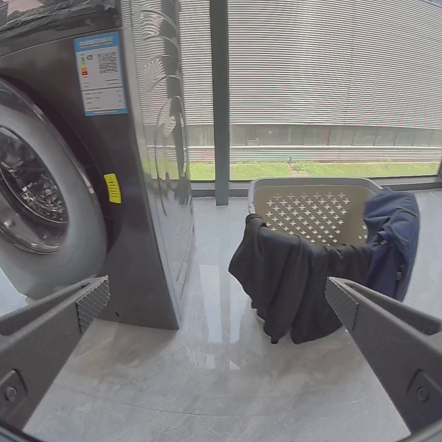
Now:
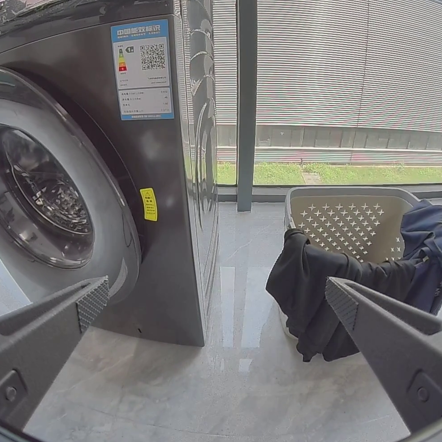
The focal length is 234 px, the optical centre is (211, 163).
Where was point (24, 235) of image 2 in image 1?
[7, 222]
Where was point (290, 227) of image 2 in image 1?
[250, 213]
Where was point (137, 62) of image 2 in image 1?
[95, 67]
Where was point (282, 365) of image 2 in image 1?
[252, 347]
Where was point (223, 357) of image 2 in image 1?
[196, 339]
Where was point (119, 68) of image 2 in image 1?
[82, 73]
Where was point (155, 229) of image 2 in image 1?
[119, 212]
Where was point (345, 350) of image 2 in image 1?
[313, 333]
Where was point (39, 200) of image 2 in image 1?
[25, 195]
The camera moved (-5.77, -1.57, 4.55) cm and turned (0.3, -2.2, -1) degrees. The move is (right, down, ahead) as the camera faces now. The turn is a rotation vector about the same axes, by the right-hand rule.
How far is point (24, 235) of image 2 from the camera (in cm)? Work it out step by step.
Match in image 1: (7, 222)
Lens distortion: too large to triangulate
Depth by eye: about 42.2 cm
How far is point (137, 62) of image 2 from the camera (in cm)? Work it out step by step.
Match in image 1: (95, 67)
Lens distortion: too large to triangulate
Depth by eye: about 23.9 cm
